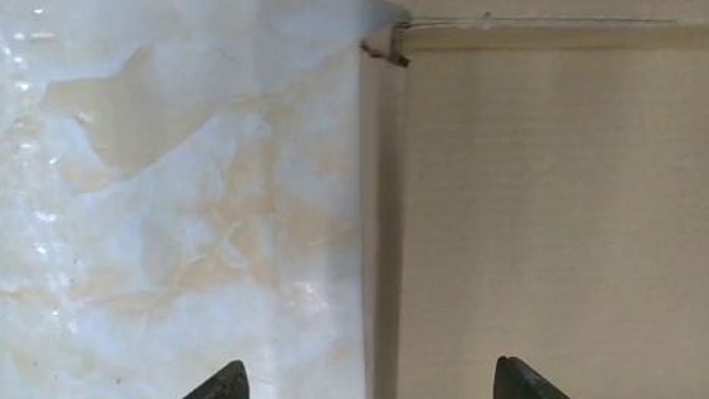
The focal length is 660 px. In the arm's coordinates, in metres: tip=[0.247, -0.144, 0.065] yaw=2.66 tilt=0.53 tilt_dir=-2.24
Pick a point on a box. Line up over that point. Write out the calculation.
Box: pixel (691, 177)
Going straight down, the gripper lands at: (355, 291)
Offset right in the picture ≈ 0.102 m
Offset up in the picture ≈ 0.034 m
Picture right, in the arm's axes = (cos(yaw), sin(yaw)) = (cos(2.66), sin(2.66)) = (-0.886, 0.463)
Picture up, in the arm's axes = (-sin(yaw), cos(yaw)) = (-0.463, -0.886)
Move = offset right × picture right + offset up × picture up = 0.102 × (-0.886, 0.463) + 0.034 × (-0.463, -0.886) = (-0.106, 0.017) m
Target = tip + move = (0.247, -0.144) + (-0.106, 0.017) = (0.141, -0.127) m
Length of the move = √((-0.106)² + 0.017²) = 0.107 m
Lined up already (within 0.02 m)? 0.107 ≥ 0.02, so no
